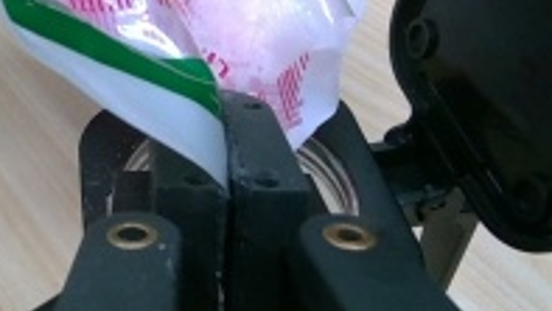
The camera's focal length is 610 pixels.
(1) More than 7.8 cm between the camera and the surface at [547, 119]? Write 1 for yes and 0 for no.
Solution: 1
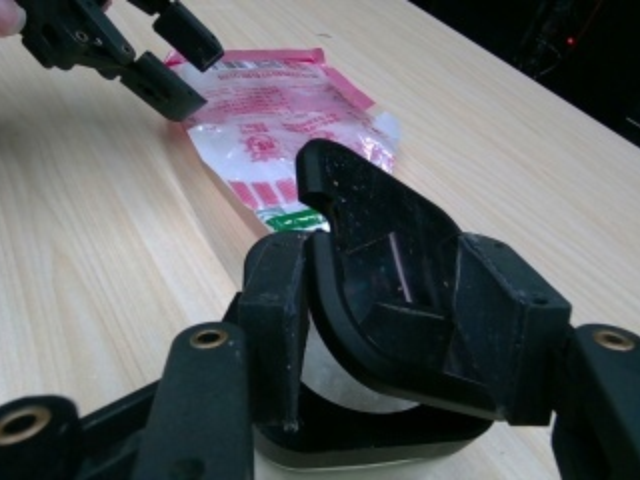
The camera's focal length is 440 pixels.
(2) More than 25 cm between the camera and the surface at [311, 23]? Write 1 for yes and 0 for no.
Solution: 1
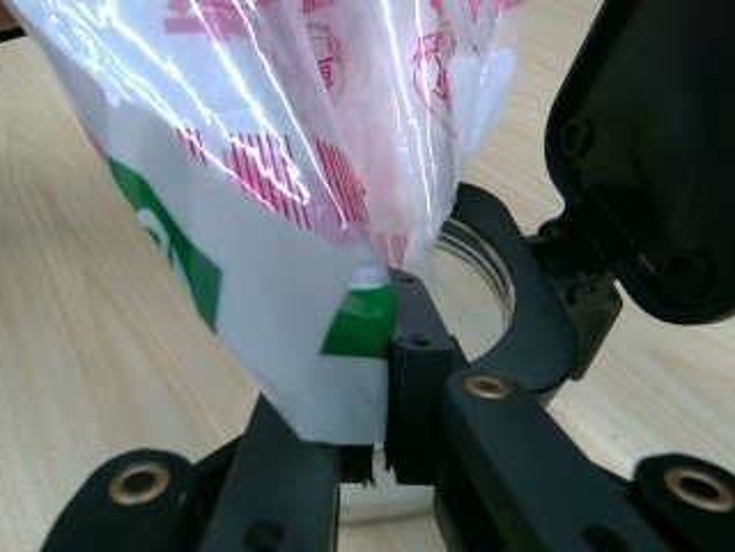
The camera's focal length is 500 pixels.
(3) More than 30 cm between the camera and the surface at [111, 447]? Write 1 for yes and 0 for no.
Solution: 0
